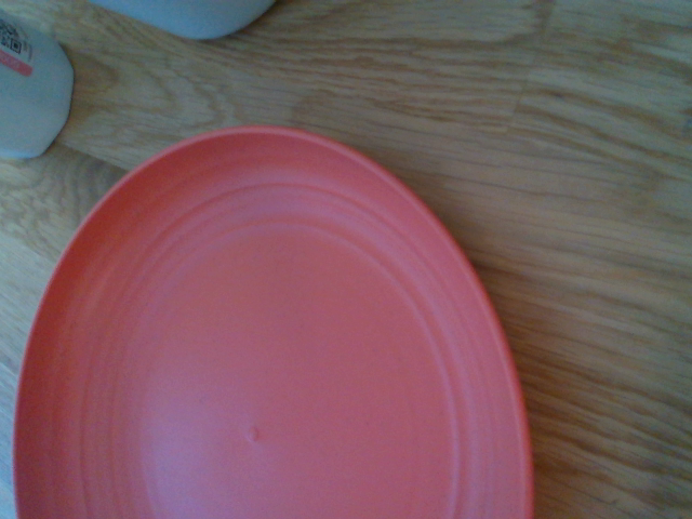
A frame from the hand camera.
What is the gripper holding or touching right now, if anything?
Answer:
No gripper fingers are visible in the photo, and nothing is seen being held.
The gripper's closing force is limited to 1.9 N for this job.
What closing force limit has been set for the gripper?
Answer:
1.9 N
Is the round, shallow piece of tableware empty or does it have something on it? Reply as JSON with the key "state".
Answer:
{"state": "empty"}
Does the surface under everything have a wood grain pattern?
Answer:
Yes, it does.
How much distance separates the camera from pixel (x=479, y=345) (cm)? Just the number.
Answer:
18
